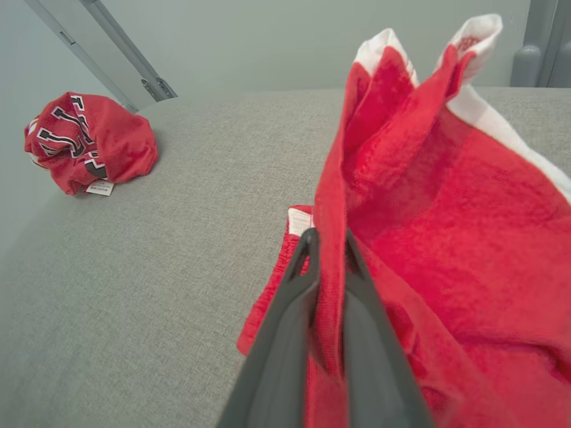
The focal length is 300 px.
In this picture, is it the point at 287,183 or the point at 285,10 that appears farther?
the point at 285,10

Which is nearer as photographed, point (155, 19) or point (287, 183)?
point (287, 183)

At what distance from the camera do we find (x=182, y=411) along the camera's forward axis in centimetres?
19.1

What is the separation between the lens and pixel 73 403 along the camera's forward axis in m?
0.235

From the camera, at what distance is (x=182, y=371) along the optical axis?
0.670 ft

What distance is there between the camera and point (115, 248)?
0.308m

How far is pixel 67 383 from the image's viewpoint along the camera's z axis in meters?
0.247

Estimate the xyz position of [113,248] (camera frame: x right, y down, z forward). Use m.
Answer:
(-0.167, 0.033, 0.309)

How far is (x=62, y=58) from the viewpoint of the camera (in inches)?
28.99

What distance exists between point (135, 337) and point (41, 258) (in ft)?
0.708

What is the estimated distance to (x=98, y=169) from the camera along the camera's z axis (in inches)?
13.99

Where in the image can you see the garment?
(461, 237)

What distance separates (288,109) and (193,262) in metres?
0.195

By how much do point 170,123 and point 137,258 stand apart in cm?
22.0

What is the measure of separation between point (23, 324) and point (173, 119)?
0.288 m

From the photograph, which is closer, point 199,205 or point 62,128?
point 199,205

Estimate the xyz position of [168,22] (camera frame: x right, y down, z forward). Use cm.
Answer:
(-27.1, -44.6, 71.1)

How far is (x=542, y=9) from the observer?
0.367m
